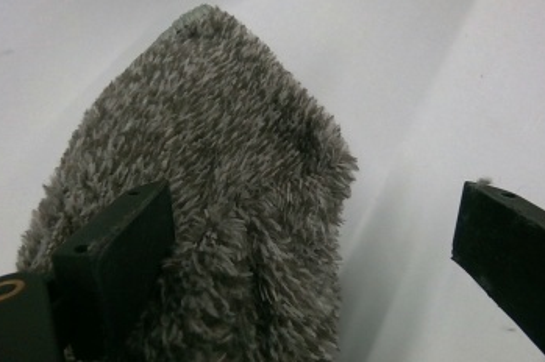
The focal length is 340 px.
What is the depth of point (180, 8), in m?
0.163
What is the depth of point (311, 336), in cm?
8.8
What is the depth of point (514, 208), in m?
0.076
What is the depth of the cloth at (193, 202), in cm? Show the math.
Physical span ~ 10.8 cm
Edge pixels: (89, 108), (336, 332)
Span in the image = sqrt((336 - 89)**2 + (332 - 108)**2) = 333 px
Depth = focal length * physical span / span in the image = 340 * 10.8 / 333 = 11.0 cm
